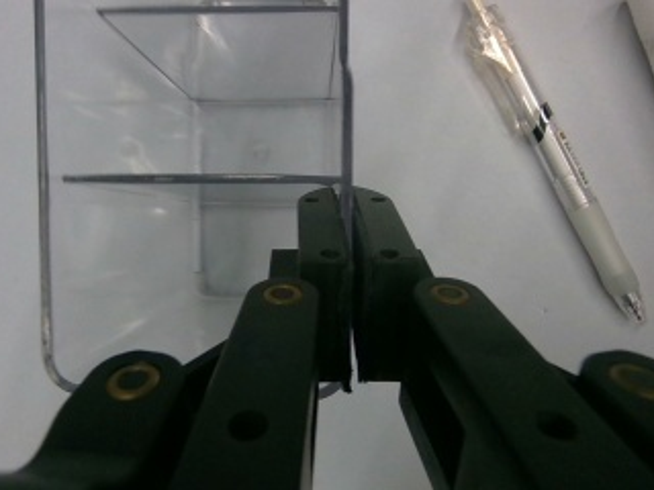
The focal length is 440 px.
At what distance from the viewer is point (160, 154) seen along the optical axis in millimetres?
187

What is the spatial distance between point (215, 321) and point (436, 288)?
0.135 m

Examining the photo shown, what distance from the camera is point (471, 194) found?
184 millimetres

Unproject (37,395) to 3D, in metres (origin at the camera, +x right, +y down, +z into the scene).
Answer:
(-0.133, 0.069, 0.196)

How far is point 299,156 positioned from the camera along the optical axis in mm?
185

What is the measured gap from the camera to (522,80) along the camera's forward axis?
6.94 inches

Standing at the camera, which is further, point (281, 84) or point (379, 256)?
point (281, 84)

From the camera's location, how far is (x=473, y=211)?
184 mm

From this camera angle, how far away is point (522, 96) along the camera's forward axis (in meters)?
0.177

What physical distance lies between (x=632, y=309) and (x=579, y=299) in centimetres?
2.1

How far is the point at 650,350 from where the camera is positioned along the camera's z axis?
0.607ft

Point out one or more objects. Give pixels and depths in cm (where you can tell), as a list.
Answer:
- pen [552,162]: 17.6 cm
- organizer [184,123]: 18.6 cm
- thin clear wall [346,154]

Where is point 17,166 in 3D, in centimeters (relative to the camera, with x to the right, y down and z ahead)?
(-13.8, -3.5, 19.0)

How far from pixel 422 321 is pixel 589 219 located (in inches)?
5.39

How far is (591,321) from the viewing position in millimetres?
185

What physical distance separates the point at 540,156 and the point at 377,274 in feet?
0.421

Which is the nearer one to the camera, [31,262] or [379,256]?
[379,256]
